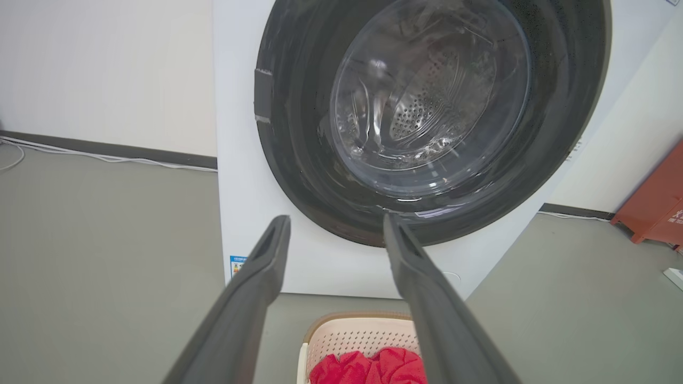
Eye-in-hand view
Is the basket seen at (352, 338) nearer the camera than pixel (613, 259) is? Return a boolean.
=> true
Is pixel (535, 297) nearer the camera than pixel (538, 86) is? Return a boolean.
=> false
Is pixel (301, 102) nearer the camera than pixel (569, 237) is? Return a boolean.
=> true
